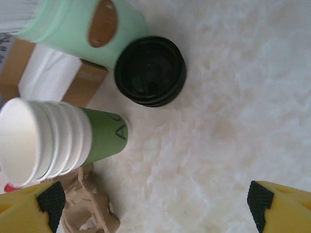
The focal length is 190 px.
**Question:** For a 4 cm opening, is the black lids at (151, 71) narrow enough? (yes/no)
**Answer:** no

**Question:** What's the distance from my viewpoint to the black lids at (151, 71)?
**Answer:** about 25.9 cm

